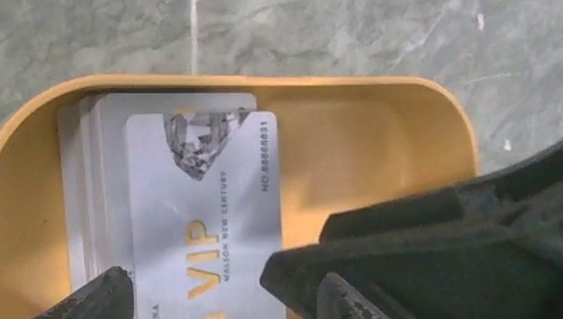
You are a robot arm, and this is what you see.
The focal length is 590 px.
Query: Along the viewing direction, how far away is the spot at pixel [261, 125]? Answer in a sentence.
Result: The camera is 20.5 cm from the spot at pixel [261, 125].
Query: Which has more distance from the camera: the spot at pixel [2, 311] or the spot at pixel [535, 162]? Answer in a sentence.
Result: I'd go with the spot at pixel [535, 162].
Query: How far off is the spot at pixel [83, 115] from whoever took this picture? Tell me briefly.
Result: Depth: 18.3 cm.
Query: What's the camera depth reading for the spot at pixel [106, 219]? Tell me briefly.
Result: Roughly 17.9 cm from the viewpoint.
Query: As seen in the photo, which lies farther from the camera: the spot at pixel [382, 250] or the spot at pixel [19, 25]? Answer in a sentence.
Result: The spot at pixel [19, 25] is farther.
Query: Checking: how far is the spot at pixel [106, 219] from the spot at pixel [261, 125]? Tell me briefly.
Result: About 6.2 cm apart.
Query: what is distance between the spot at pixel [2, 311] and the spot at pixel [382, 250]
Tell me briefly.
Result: About 10.9 cm.
